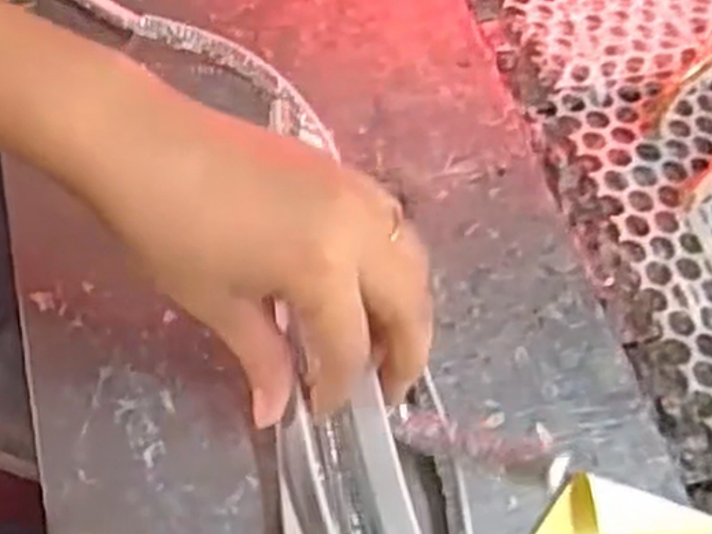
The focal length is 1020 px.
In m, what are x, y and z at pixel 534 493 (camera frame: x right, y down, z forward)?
(0.066, 0.084, 0.389)

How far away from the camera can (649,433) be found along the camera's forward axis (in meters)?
0.406

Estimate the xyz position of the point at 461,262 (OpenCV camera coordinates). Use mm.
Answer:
(44, -2, 441)

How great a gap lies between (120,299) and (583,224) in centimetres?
21.7

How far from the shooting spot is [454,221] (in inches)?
17.73

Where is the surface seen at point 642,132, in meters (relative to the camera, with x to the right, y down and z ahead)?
(0.140, -0.066, 0.511)

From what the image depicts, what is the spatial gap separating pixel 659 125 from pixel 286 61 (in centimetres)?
18.6

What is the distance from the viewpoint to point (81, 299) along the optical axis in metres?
0.411

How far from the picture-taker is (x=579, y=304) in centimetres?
43.2

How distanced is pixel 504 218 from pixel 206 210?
0.178 meters

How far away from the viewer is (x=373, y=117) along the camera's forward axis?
0.475 metres

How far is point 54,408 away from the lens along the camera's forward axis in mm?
388

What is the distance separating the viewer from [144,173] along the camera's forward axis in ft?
1.025

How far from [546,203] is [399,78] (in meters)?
0.093

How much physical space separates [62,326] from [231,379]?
0.073 meters

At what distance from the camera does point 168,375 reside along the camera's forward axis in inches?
15.77

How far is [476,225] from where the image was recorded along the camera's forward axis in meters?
0.451
